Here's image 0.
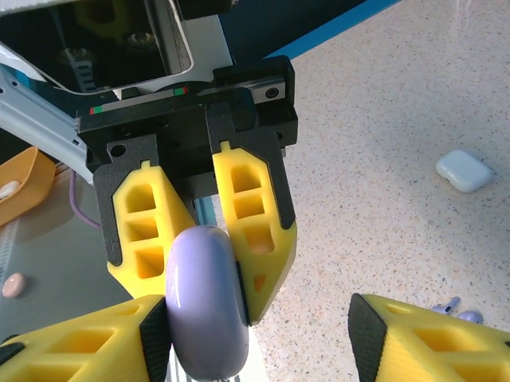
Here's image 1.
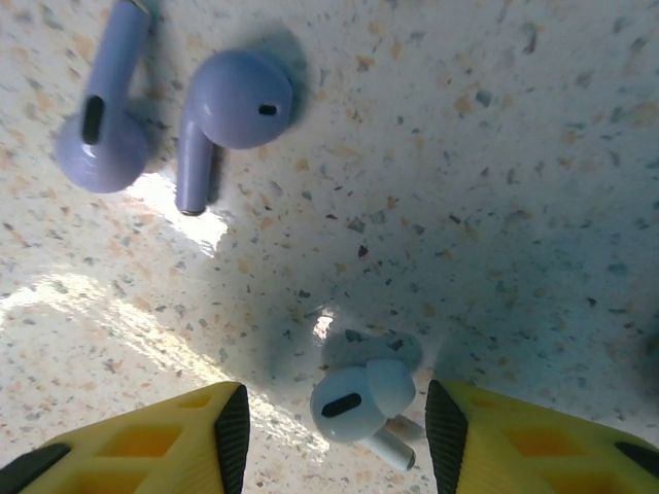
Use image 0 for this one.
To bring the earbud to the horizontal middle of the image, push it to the left.
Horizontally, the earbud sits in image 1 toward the left.
